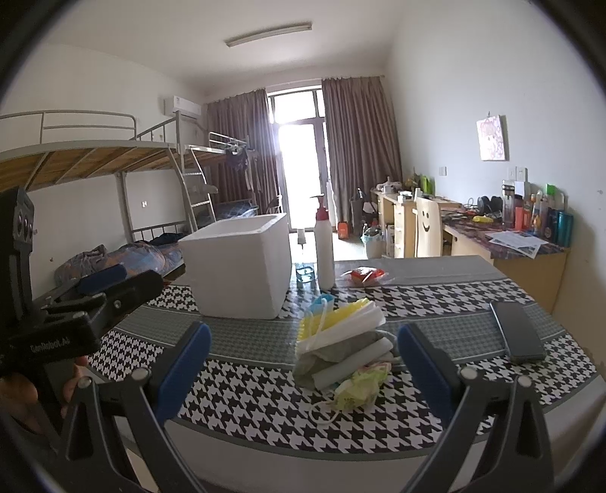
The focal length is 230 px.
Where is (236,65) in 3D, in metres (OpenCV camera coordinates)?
(-1.068, -3.096, 2.652)

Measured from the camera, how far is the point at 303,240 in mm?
517

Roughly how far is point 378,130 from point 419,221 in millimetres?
2750

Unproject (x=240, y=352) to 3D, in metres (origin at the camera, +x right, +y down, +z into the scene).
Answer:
(-0.095, 0.141, 0.322)

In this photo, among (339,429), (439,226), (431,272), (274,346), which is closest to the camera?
(339,429)

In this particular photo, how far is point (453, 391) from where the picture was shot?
0.055 meters

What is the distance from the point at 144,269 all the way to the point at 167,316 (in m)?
1.064

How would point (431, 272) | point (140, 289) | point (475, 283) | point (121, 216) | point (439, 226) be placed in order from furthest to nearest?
point (121, 216), point (439, 226), point (431, 272), point (475, 283), point (140, 289)

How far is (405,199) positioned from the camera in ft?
5.688

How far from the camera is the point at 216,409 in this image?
0.713 feet

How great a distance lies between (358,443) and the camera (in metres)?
0.168

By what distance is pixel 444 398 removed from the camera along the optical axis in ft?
0.188

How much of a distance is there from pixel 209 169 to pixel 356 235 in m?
2.848

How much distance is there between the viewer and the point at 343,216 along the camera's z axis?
3.739 meters

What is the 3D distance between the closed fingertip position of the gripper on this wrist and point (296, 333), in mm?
244

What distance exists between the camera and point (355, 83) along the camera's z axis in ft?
9.837

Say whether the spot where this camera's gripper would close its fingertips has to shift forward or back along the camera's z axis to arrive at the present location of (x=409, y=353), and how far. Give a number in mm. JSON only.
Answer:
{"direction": "back", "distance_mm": 40}

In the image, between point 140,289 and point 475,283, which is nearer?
point 140,289

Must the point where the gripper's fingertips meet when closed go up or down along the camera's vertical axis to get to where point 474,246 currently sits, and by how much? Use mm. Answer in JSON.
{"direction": "up", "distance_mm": 81}

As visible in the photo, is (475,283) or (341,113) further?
(341,113)

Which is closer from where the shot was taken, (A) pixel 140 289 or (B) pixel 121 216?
(A) pixel 140 289

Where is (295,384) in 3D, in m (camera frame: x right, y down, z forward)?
(-0.010, 0.154, 0.256)

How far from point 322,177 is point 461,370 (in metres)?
3.993

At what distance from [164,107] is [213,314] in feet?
11.991

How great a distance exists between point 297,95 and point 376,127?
1.486 m

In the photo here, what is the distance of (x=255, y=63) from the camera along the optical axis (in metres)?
2.705

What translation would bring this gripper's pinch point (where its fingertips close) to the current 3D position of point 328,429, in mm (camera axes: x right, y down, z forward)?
(25, 137, 60)
